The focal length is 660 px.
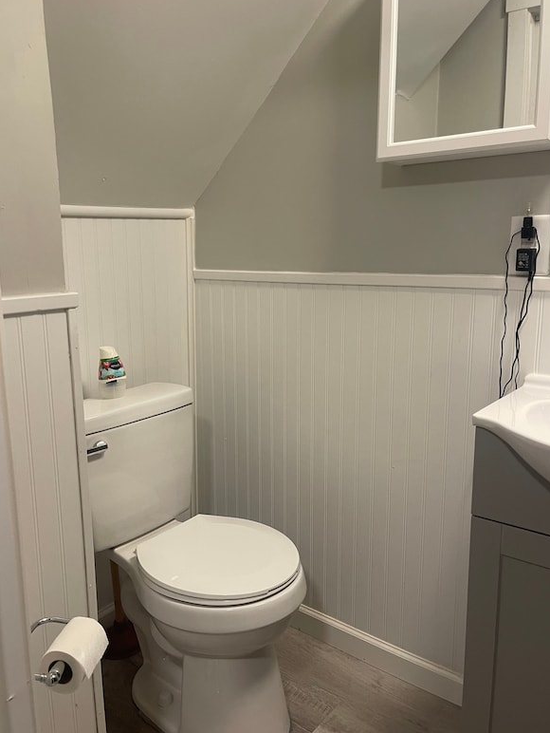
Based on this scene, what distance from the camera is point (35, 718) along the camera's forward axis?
2.15 ft

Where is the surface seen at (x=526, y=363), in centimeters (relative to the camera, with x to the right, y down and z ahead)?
(60, -1, 156)

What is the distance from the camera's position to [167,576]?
154 cm

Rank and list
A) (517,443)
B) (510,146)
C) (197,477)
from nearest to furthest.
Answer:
(517,443) → (510,146) → (197,477)

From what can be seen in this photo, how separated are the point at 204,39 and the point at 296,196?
49 cm

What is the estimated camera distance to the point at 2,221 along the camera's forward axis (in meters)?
1.18

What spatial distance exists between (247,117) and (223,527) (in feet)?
3.97

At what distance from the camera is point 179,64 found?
1.71 metres

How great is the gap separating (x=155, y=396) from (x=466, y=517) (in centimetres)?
90

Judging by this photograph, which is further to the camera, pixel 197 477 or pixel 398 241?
pixel 197 477

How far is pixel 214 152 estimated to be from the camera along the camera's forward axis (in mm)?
2047

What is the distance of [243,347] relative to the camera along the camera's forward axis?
2.13 m

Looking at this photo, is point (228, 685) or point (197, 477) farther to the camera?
point (197, 477)

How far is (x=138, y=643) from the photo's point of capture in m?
1.98

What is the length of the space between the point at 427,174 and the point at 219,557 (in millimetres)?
1093

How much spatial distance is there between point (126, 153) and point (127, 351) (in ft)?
1.97

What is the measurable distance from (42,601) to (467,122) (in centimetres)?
138

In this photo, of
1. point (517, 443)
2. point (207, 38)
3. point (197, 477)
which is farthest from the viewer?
point (197, 477)

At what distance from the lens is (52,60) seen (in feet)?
4.86

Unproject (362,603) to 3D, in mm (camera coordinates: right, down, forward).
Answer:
(261, 704, 1962)

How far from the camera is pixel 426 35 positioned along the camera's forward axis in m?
1.54

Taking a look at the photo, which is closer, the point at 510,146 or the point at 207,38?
the point at 510,146

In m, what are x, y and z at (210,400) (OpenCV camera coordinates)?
(-0.22, 0.12, 2.27)
